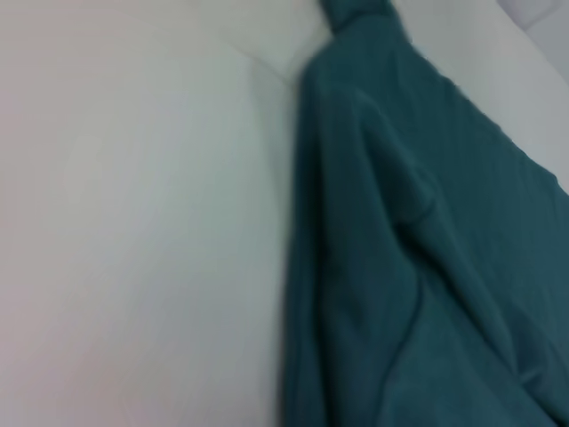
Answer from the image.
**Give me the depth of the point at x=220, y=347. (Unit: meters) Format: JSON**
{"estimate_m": 0.201}

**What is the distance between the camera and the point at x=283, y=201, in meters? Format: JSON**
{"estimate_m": 0.264}

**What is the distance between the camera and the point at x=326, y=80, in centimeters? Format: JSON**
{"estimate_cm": 33.6}

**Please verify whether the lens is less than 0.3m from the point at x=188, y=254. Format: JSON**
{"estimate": true}

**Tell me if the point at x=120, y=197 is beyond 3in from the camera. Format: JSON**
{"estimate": true}

